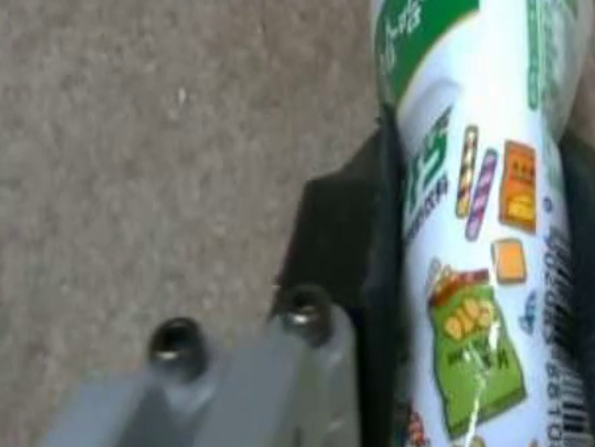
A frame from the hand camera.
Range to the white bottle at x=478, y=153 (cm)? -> 10.8 cm
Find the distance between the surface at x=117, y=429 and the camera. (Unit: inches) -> 3.1 in
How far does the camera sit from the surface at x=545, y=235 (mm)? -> 102 mm
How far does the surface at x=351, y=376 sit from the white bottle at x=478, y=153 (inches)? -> 1.6 in
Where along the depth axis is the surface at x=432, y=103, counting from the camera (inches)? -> 4.6 in
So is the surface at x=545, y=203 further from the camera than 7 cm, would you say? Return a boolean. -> true
